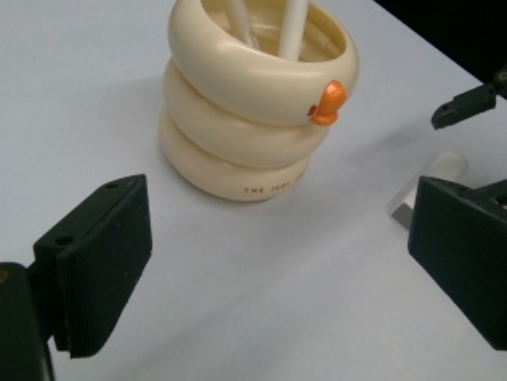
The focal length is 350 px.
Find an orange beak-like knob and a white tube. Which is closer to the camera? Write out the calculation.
Orange beak-like knob: at (323, 114), depth ≈ 16.8 cm
White tube: at (289, 42), depth ≈ 19.8 cm
Depths: 16.8 < 19.8
Closer to the camera: orange beak-like knob
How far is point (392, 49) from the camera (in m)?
0.44
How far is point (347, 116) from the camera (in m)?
0.32
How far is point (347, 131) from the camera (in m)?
0.30
